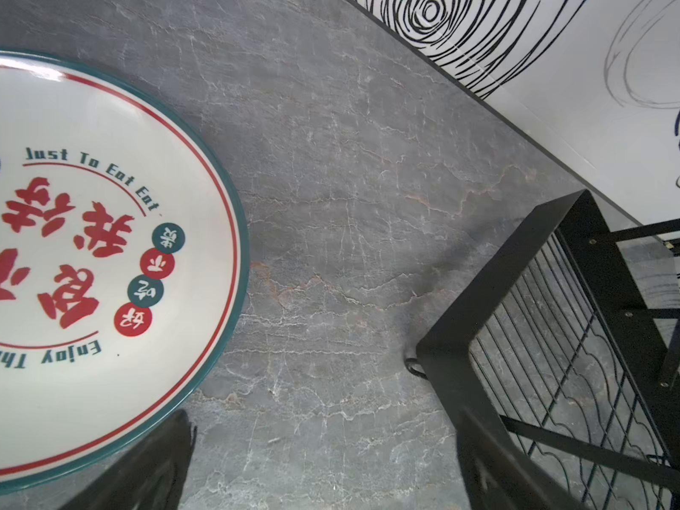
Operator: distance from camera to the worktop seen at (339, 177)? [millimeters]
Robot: 257
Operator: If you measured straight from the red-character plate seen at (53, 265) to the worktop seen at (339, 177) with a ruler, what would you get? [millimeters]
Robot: 203
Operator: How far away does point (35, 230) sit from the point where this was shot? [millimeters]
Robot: 146
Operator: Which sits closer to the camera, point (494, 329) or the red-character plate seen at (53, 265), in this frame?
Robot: red-character plate seen at (53, 265)
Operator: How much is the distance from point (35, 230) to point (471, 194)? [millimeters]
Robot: 381
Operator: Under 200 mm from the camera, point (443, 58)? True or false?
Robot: false
